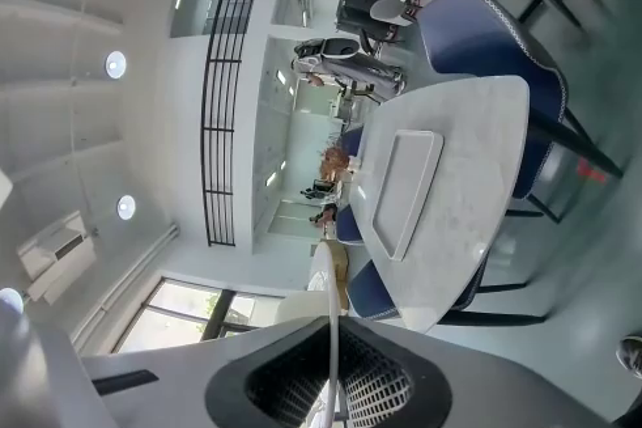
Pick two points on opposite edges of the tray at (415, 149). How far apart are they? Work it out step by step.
Actual size ~ 39.1 cm
Opposite edges: (383, 248), (422, 131)
Size in pixels = sqrt((422 - 383)**2 + (248 - 131)**2) = 123 px
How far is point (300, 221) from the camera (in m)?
6.303
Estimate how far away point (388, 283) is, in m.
0.638
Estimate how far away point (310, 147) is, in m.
6.348
